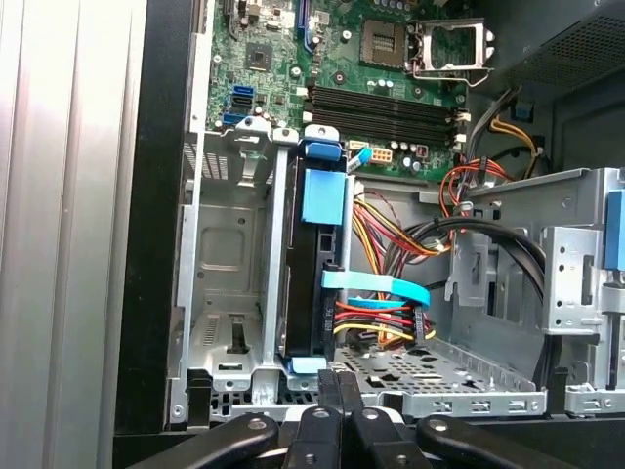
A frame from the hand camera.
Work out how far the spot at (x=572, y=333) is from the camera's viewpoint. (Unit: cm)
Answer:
around 21.5 cm
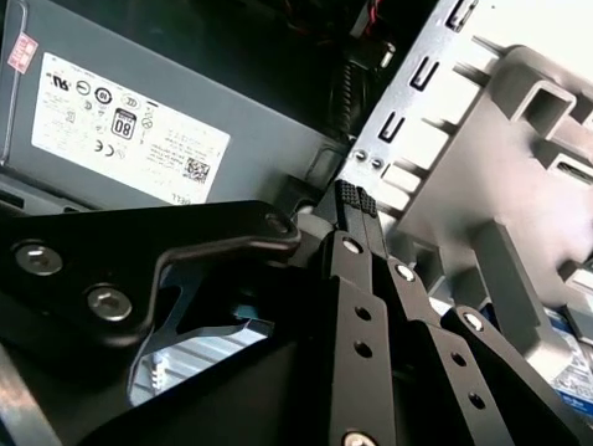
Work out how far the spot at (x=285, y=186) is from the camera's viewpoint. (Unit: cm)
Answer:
around 20.9 cm
